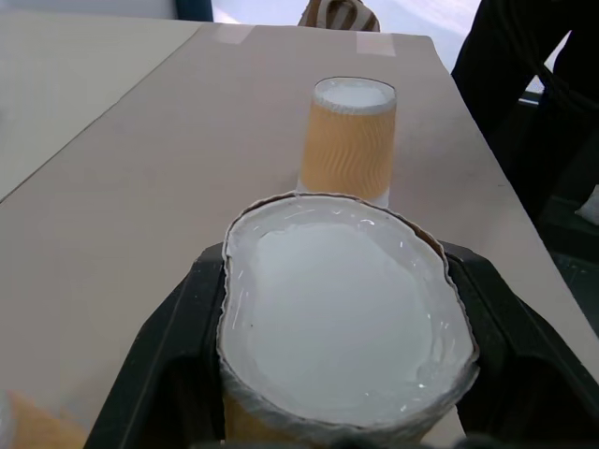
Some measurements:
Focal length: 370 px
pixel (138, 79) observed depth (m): 0.420
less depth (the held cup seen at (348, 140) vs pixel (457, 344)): pixel (457, 344)
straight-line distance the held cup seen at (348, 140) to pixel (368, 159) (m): 0.017
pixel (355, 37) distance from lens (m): 0.594
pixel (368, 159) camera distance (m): 0.207
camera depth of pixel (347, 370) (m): 0.060
